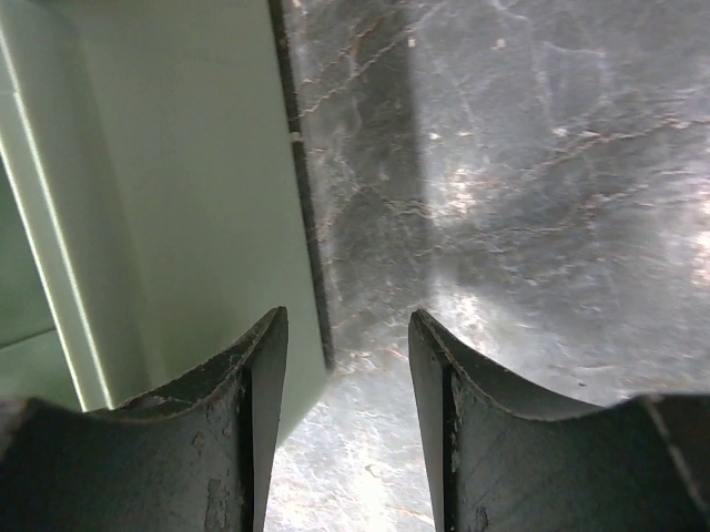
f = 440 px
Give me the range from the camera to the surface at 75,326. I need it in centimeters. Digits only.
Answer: 9.6
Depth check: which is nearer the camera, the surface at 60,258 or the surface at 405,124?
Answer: surface at 60,258
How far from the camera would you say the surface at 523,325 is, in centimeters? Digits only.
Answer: 15.7
